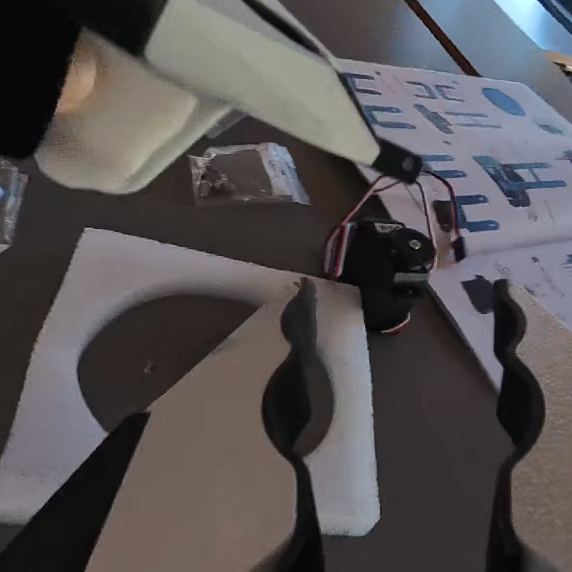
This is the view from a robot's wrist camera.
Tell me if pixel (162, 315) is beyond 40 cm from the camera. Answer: no
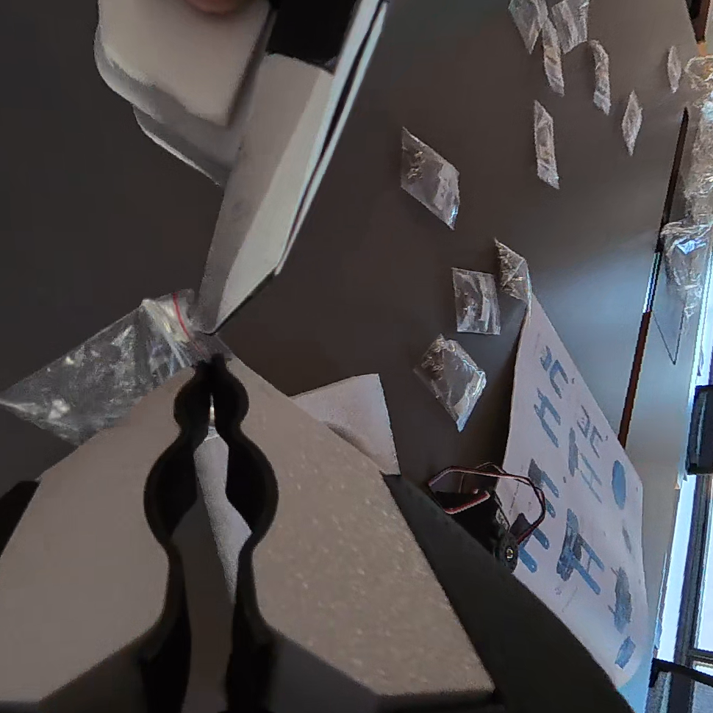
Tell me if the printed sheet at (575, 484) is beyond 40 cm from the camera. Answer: yes
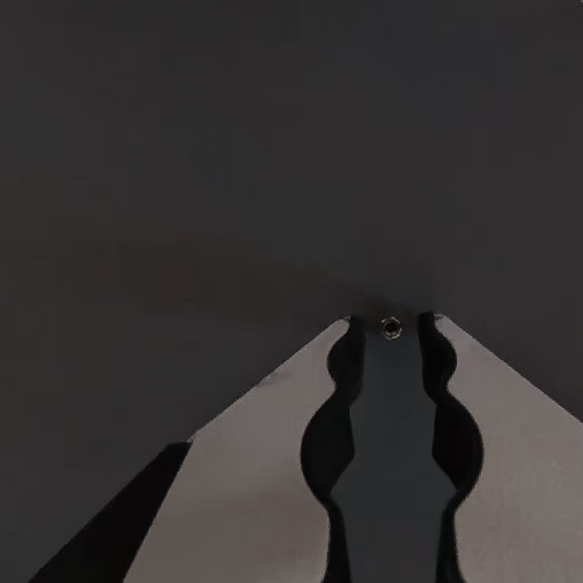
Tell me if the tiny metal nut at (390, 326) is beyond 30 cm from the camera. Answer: no
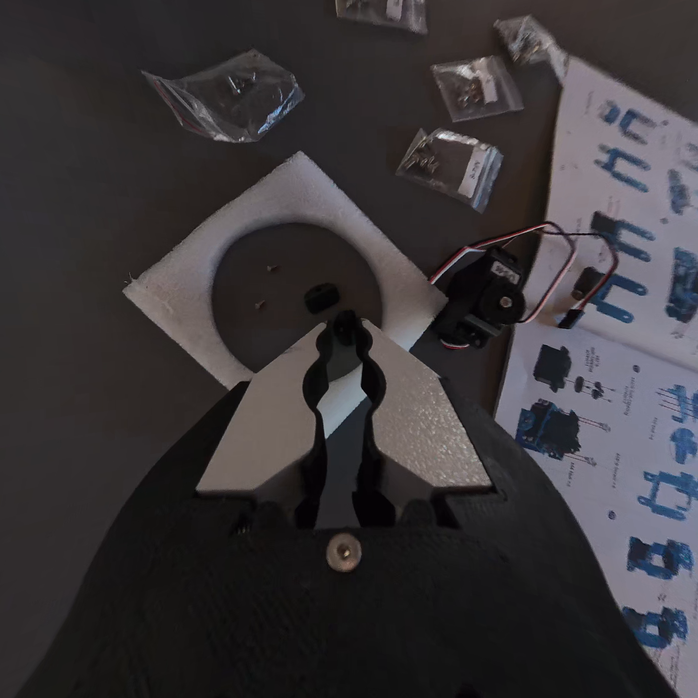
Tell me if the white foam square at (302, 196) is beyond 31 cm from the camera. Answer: no
